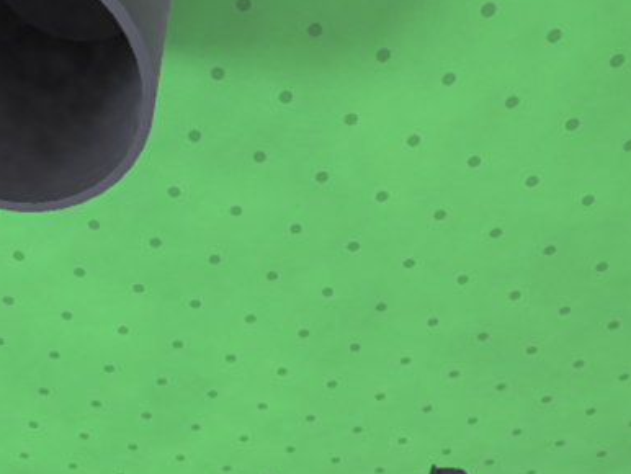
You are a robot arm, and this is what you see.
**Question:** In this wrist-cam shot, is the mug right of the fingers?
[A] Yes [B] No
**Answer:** B

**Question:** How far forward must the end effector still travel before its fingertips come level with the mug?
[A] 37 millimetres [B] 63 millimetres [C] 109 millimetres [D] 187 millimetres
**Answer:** D

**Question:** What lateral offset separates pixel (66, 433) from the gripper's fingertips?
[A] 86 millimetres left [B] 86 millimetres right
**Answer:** A

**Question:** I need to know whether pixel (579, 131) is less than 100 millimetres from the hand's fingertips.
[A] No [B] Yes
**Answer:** A

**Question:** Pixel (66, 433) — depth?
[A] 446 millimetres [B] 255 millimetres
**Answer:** A

